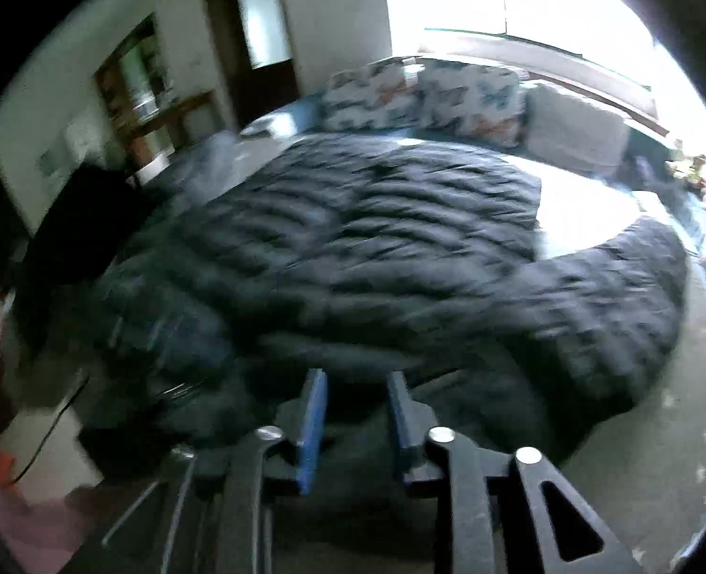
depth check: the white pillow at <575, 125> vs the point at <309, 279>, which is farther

The white pillow at <575, 125>.

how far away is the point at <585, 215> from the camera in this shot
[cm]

The depth is 28.4 cm.

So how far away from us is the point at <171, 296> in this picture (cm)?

About 18.7 cm from the camera.

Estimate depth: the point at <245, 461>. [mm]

61 mm.

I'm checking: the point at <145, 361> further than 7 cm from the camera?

yes

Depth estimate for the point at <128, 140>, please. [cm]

Around 224.1 cm.

